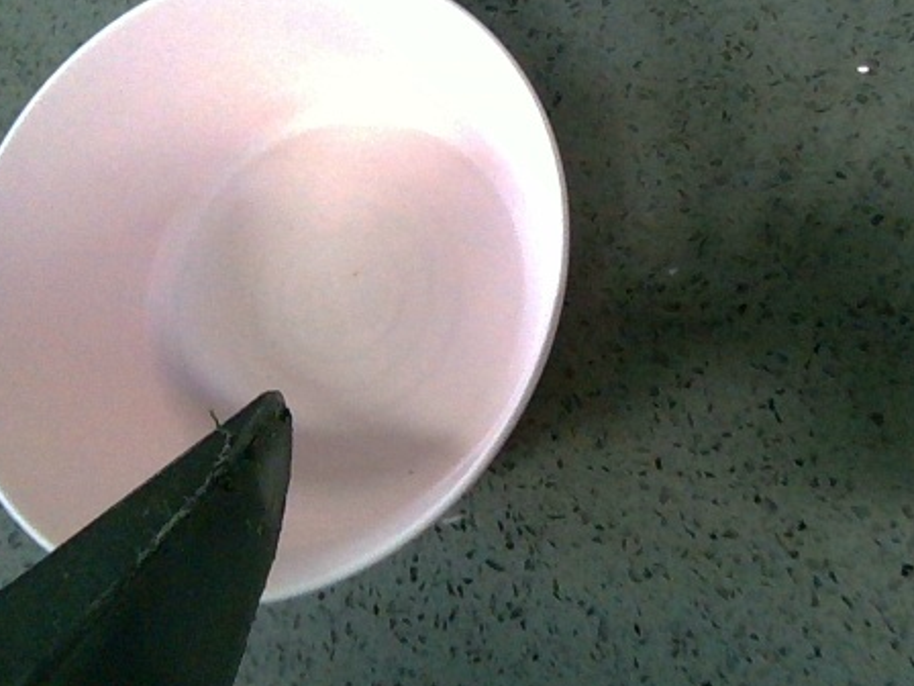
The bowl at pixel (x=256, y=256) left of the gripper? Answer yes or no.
Yes
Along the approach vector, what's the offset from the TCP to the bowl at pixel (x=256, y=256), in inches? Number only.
3.3
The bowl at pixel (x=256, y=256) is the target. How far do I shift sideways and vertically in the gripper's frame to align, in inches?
left 3.1 / down 1.1
